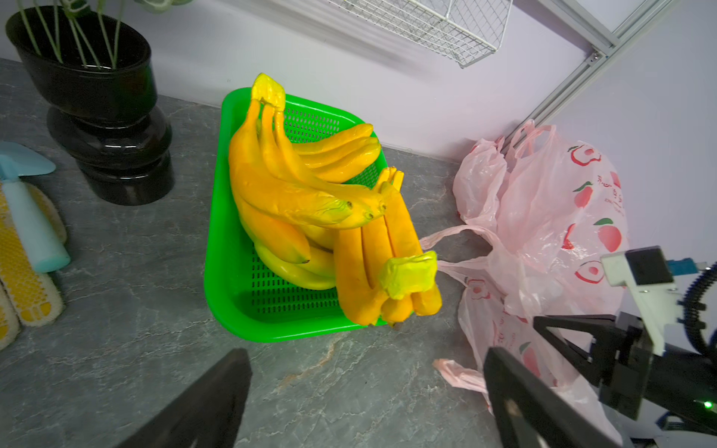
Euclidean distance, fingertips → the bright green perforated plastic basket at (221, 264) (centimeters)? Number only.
21.6

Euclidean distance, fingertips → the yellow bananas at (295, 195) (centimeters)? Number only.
14.9

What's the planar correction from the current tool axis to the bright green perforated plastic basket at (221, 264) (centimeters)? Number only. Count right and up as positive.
[-14.3, -6.5]

